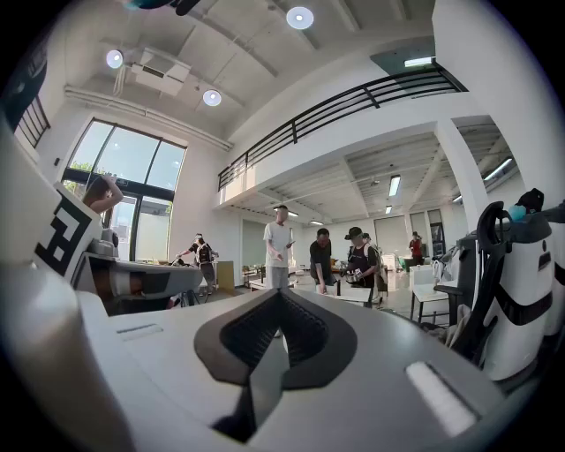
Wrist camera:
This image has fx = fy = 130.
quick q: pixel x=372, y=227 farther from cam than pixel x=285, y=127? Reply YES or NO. YES
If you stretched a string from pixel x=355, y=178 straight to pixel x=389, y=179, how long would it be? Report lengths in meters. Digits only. 1.01
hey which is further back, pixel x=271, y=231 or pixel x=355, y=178 pixel x=355, y=178
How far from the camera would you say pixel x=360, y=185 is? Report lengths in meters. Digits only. 3.14
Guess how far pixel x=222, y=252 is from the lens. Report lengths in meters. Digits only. 4.12
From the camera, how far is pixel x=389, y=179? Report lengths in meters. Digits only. 2.71
